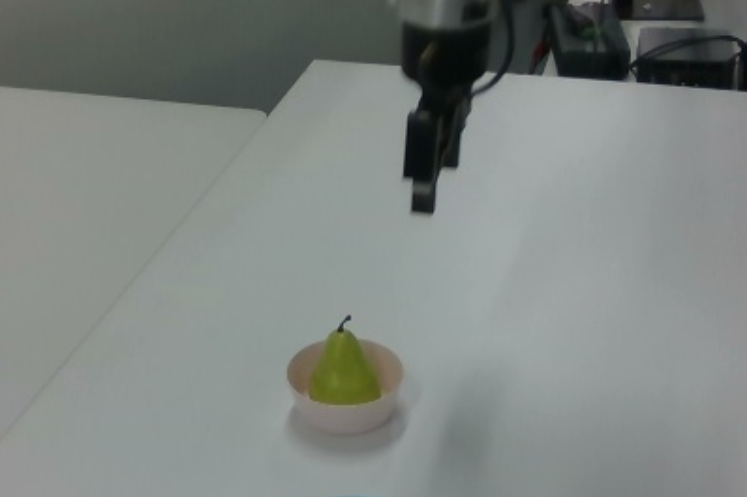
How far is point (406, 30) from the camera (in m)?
0.98
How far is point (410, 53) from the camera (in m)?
0.98
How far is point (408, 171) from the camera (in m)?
1.00
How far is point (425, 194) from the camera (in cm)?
102.7
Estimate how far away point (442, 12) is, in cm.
93.8
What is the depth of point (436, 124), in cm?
97.1
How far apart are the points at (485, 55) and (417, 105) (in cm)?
7.3
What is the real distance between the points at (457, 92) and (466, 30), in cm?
7.1
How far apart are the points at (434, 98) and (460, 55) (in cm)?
4.3
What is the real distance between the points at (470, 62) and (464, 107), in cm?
7.3
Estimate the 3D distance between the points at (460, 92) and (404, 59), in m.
0.07
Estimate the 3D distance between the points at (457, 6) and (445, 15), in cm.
1.2
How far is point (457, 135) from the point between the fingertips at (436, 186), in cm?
5.5
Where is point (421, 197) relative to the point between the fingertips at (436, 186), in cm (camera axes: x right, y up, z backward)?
-2.2, -1.8, 5.1
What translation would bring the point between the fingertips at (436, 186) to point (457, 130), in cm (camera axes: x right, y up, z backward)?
2.1, 5.5, -0.7
